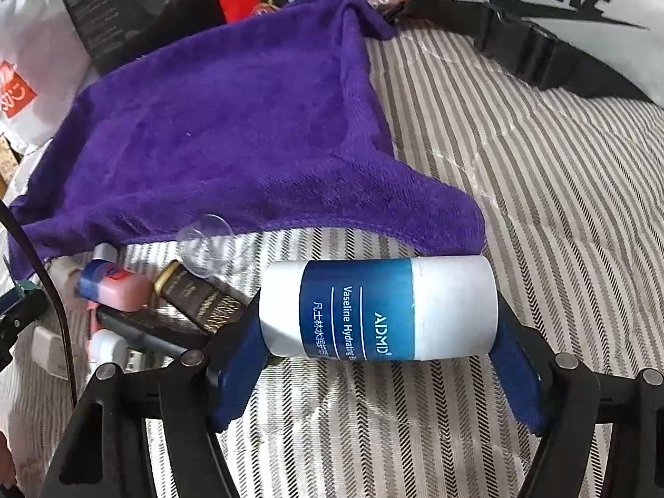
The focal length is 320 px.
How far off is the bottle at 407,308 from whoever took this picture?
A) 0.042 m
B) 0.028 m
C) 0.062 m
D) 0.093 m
D)

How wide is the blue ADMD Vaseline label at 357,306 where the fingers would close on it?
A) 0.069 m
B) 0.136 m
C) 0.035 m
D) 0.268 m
C)

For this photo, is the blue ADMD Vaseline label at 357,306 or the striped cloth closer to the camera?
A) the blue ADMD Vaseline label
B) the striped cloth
A)

